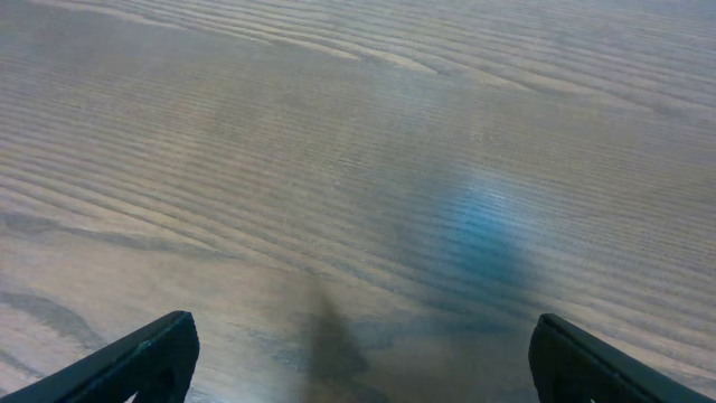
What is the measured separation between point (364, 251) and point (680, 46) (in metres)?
0.325

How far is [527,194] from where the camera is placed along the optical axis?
0.224 m

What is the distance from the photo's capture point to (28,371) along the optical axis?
0.172 m

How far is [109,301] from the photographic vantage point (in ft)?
0.620

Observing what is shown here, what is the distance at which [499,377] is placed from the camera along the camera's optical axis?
171 mm

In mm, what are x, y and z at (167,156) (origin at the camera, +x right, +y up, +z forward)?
(-128, 31, 238)

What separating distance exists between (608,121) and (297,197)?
0.738ft

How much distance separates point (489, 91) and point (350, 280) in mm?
179

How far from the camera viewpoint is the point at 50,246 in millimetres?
205

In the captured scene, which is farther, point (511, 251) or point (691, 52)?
point (691, 52)

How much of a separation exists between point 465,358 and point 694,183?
19.2 centimetres

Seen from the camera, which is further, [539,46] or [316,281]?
[539,46]

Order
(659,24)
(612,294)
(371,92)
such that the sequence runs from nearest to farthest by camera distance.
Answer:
1. (612,294)
2. (371,92)
3. (659,24)

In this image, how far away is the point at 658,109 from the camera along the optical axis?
26.3 cm

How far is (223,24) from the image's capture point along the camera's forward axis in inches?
12.35

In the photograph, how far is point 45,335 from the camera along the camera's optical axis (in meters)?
0.180

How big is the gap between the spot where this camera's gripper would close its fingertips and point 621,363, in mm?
57

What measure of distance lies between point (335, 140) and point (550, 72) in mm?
182

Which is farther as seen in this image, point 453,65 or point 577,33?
point 577,33

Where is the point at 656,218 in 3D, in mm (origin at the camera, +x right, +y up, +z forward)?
(177, -10, 215)

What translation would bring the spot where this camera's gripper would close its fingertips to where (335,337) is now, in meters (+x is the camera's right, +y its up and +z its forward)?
(-0.012, -0.033, 0.085)

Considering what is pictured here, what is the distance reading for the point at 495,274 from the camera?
0.197 meters

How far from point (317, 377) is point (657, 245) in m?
0.203

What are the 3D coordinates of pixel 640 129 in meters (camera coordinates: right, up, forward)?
(0.197, 0.052, 0.253)

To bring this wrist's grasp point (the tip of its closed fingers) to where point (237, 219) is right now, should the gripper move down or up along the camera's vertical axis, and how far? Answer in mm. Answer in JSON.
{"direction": "up", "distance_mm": 23}

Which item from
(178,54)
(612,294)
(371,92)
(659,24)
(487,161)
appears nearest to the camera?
(612,294)

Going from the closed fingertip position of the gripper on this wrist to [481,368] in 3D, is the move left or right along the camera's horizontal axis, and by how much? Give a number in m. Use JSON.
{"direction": "right", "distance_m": 0.059}
